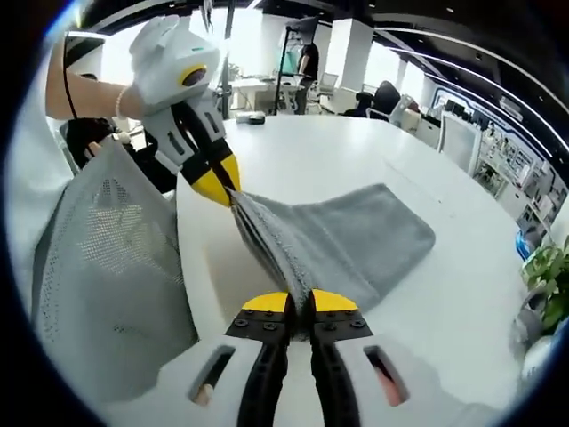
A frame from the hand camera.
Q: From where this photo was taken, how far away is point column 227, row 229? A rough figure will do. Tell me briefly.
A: 27 centimetres, roughly.
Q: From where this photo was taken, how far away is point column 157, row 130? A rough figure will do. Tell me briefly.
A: 13 centimetres, roughly.
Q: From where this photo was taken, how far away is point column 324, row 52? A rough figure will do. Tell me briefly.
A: 347 centimetres, roughly.
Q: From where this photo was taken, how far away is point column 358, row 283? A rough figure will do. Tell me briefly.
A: 23 centimetres, roughly.
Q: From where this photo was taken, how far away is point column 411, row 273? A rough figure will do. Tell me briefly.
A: 24 centimetres, roughly.
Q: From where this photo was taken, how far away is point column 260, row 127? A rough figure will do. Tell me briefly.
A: 63 centimetres, roughly.
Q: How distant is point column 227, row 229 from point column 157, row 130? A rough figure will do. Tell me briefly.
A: 18 centimetres
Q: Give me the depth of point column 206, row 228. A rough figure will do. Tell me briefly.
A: Around 27 centimetres.
